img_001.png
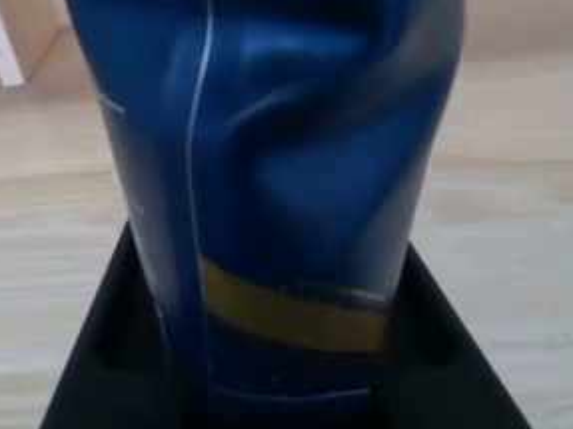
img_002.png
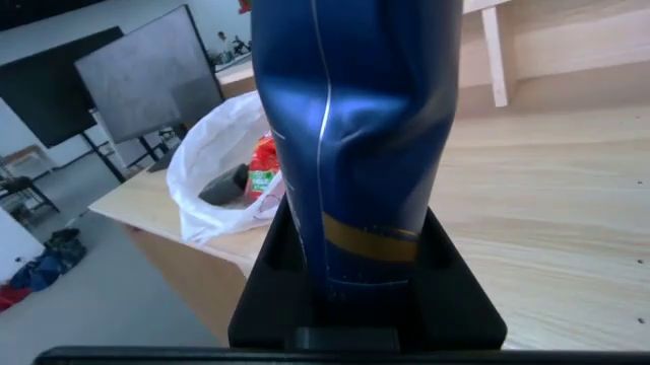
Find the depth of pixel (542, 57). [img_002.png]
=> around 520 millimeters
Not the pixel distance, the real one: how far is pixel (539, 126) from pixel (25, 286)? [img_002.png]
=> around 3477 millimeters
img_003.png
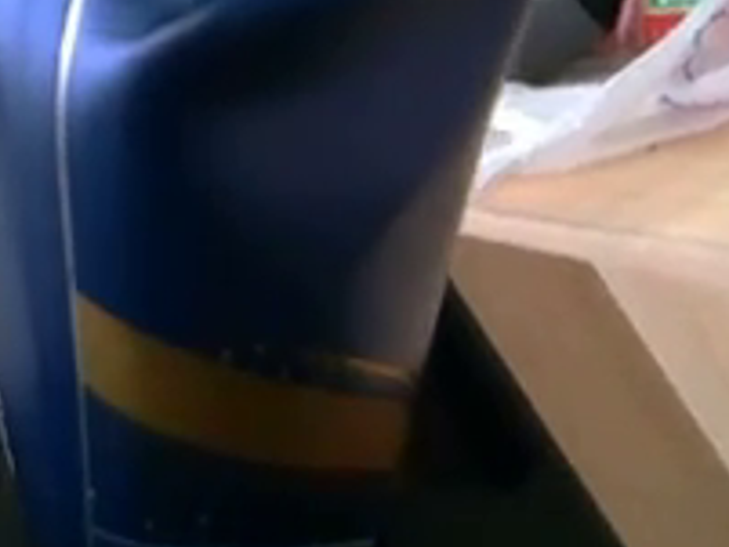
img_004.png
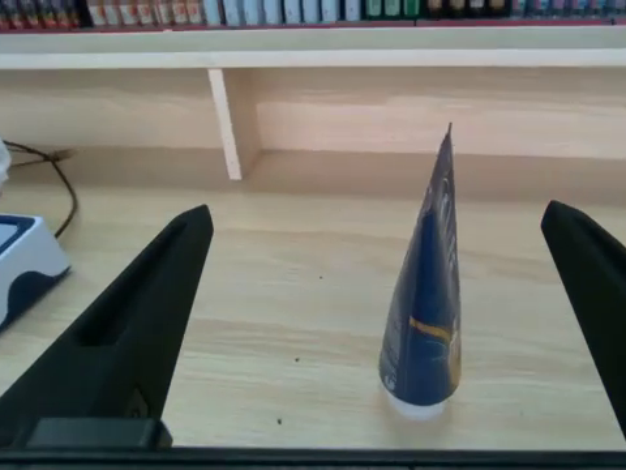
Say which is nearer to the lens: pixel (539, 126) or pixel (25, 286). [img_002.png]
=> pixel (539, 126)
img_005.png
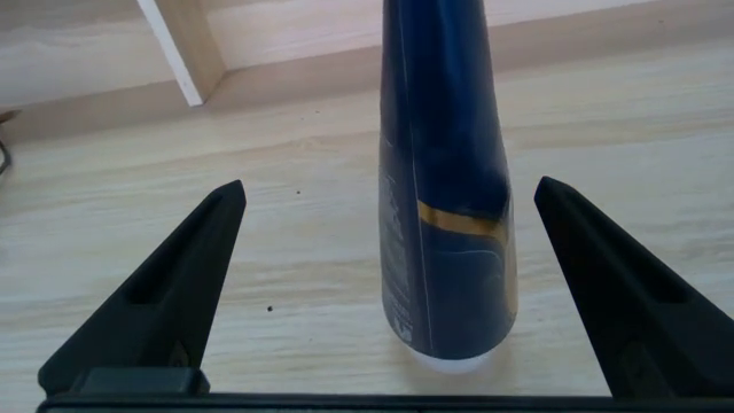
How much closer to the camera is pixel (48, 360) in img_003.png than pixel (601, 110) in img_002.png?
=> 351 millimeters
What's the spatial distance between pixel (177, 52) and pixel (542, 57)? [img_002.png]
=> around 886 millimeters
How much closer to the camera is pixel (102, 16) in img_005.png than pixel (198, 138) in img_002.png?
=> 160 millimeters
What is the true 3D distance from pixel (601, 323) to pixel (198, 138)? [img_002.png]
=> around 612 millimeters
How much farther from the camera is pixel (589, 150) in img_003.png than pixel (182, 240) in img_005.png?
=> 479 millimeters
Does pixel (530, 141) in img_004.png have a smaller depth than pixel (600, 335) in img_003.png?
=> yes
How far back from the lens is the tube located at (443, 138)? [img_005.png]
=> around 93 millimeters
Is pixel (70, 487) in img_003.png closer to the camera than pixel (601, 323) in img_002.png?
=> yes
